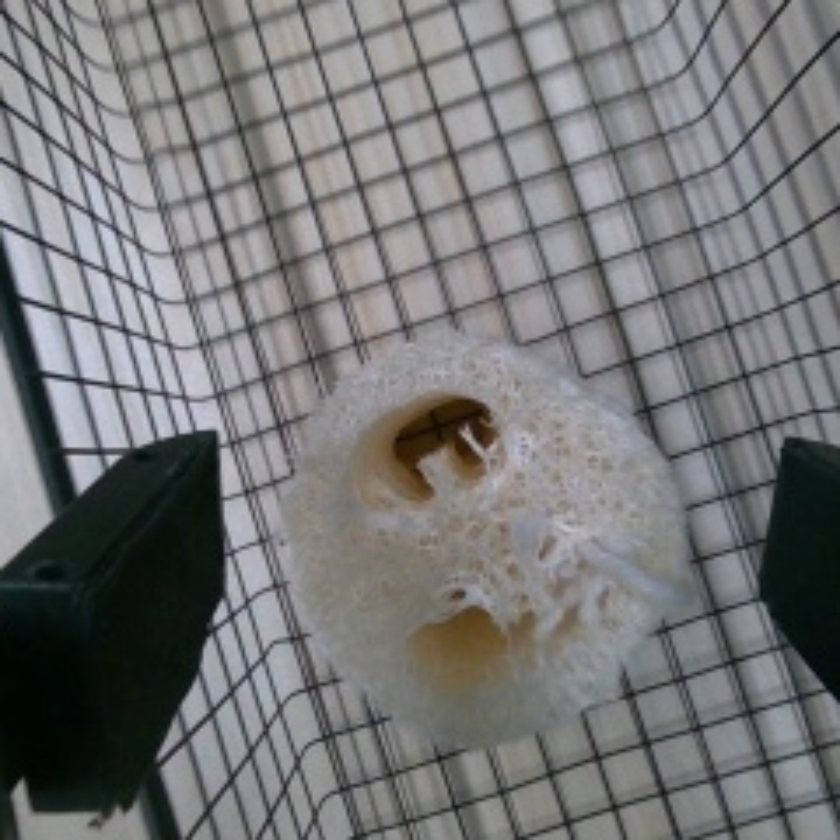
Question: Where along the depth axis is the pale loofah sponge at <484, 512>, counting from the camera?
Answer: approximately 112 mm

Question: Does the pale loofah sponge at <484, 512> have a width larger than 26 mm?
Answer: yep

